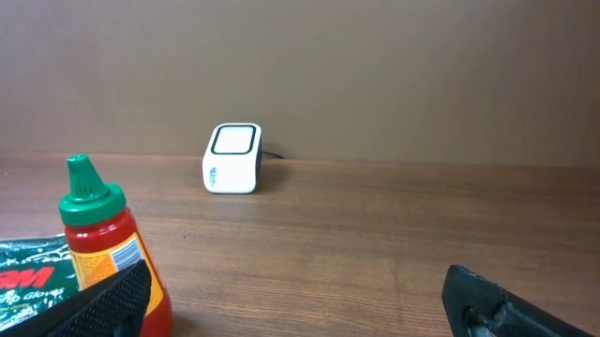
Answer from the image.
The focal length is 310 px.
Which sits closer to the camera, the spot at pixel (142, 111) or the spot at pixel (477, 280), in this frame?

the spot at pixel (477, 280)

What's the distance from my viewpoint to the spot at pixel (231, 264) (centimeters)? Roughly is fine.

~36 centimeters

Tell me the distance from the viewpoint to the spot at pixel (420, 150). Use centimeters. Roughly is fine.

~61 centimeters

